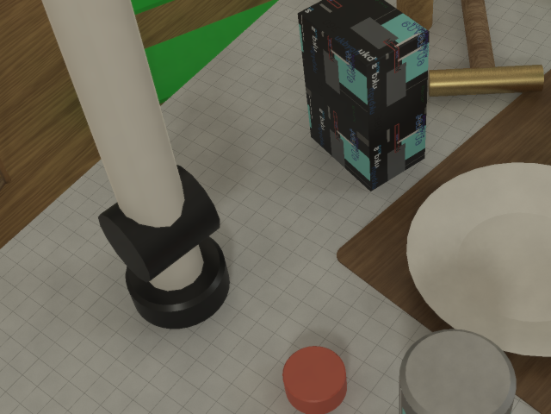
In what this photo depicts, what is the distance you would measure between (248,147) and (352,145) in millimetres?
124

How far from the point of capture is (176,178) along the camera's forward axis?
637 mm

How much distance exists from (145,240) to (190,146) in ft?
0.803

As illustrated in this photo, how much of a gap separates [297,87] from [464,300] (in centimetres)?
32.0

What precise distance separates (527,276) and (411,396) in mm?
222

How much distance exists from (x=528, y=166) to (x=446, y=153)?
0.084 meters

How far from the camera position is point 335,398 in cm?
65.4

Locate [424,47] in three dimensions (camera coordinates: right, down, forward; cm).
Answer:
(12.6, -13.4, 72.0)

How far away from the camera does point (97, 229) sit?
81.3cm

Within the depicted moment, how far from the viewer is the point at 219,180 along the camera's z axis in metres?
0.838

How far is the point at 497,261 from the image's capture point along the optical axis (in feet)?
2.405

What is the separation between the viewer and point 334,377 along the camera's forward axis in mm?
659

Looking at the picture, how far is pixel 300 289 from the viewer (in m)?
0.743

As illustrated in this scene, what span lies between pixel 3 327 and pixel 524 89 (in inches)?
21.65

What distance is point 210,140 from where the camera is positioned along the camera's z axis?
2.874 ft

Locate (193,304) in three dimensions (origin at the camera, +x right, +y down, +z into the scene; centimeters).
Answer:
(-6.9, 8.2, 70.6)

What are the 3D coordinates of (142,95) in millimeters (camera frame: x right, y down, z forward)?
(-88, -74, 559)

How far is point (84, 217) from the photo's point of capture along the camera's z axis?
2.708ft
